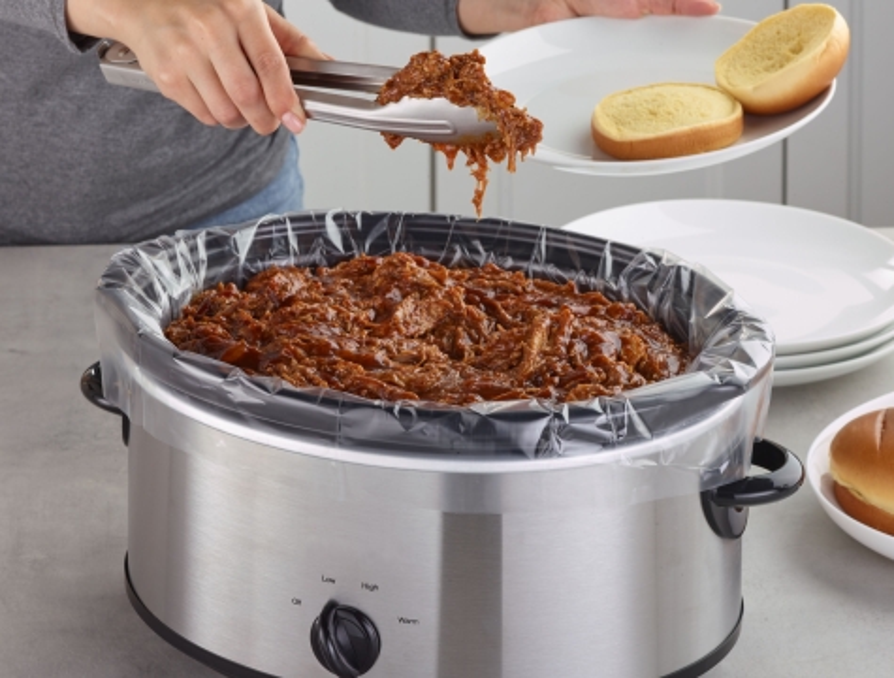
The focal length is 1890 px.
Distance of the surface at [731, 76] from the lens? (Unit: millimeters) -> 1231 mm.
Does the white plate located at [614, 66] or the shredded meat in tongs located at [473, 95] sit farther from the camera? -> The white plate.
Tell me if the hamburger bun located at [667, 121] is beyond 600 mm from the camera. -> Yes.
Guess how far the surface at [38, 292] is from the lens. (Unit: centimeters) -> 137.1 cm.
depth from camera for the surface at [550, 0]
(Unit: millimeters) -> 1340 mm.
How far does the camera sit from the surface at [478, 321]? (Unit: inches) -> 40.1 in.
